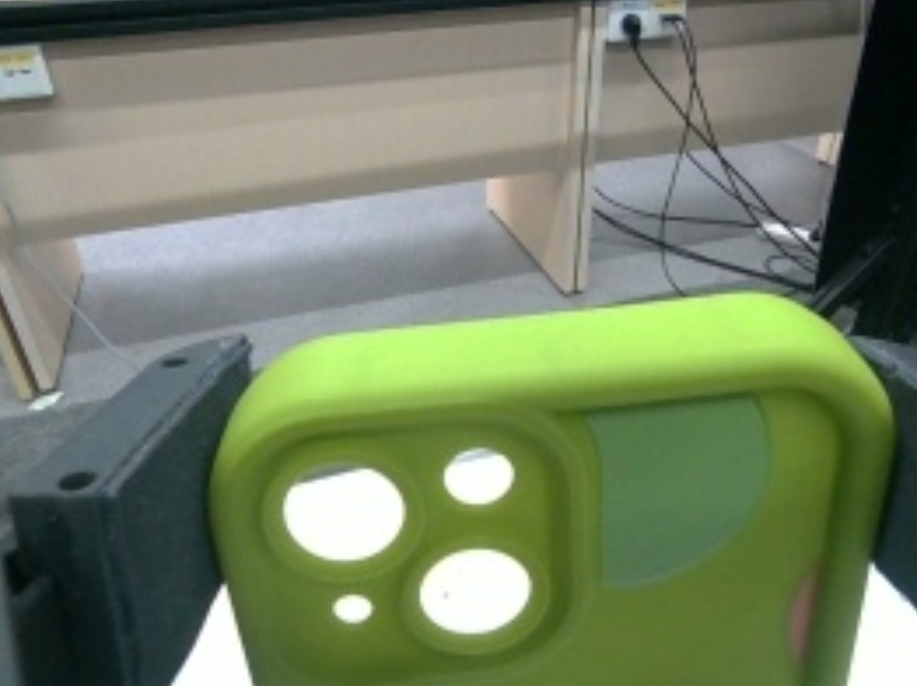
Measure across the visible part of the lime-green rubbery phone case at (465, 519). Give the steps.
Physical span ≈ 7.5 cm
Edge pixels: (211, 519), (876, 519)
Span in the image = 876 - 211 = 665 px
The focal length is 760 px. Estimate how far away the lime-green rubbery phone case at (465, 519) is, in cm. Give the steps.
Distance = focal length × physical span / span in the image = 760 × 7.5 / 665 = 8.6 cm
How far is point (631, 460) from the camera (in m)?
0.083
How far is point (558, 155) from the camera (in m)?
1.674
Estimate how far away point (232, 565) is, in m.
0.085
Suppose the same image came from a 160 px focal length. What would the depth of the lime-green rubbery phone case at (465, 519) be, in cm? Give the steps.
Distance = focal length × physical span / span in the image = 160 × 7.5 / 665 = 1.8 cm
